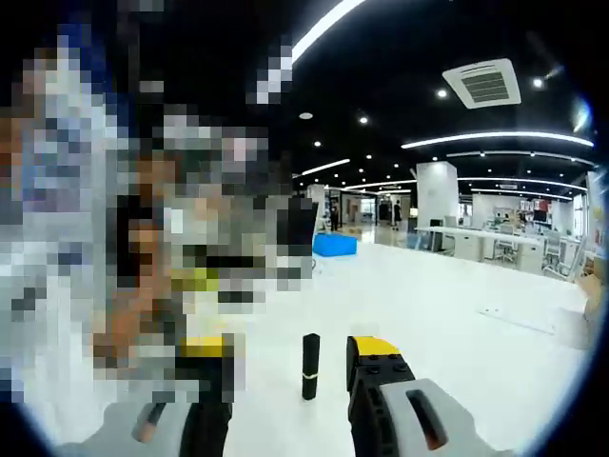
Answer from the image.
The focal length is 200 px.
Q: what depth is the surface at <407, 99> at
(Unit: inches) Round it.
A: The surface at <407, 99> sits about 90 inches away.
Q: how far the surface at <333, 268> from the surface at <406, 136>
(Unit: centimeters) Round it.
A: approx 432 centimeters
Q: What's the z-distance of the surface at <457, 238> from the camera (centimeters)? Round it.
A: Close to 256 centimeters.
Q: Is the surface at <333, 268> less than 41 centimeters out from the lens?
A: nope
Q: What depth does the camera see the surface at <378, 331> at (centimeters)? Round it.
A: It's roughly 34 centimeters from the lens.
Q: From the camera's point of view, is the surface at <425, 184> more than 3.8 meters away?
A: yep
